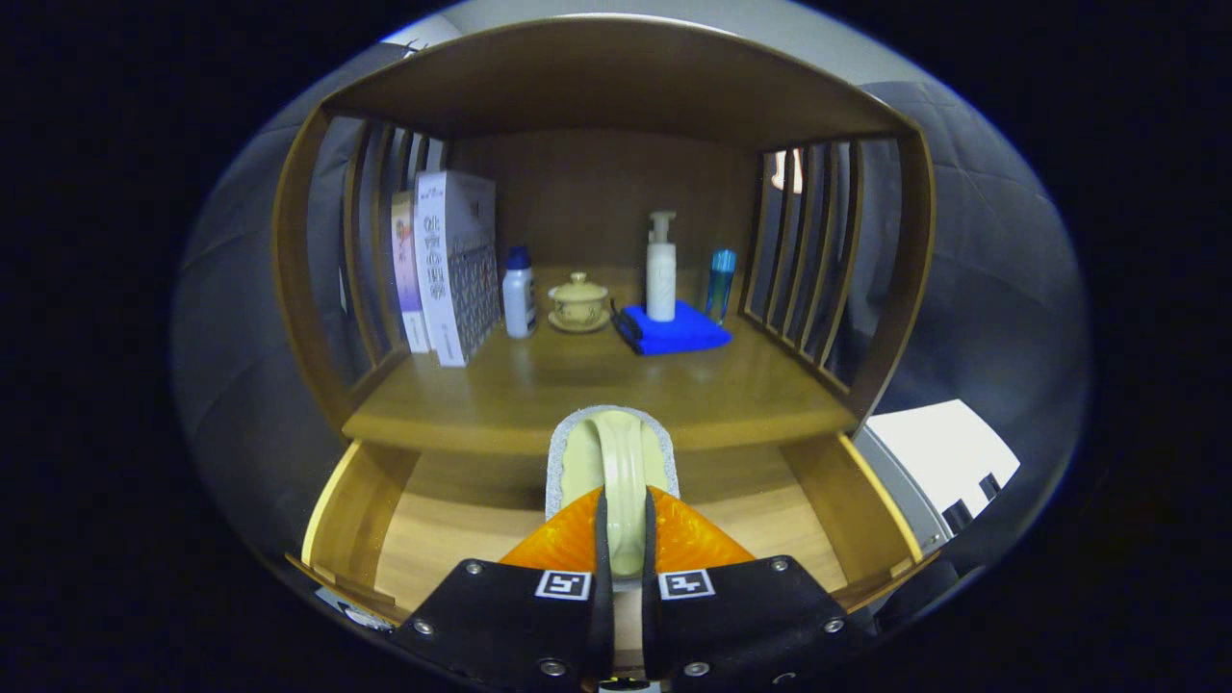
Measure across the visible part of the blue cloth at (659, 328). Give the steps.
Actual size ≈ 13.3 cm
Opposite edges: (619, 332), (713, 323)
Size in the image = sqrt((713 - 619)^2 + (332 - 323)^2) = 94 px
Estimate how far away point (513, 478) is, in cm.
32.3
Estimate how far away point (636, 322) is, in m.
0.42
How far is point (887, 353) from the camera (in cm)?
22.7
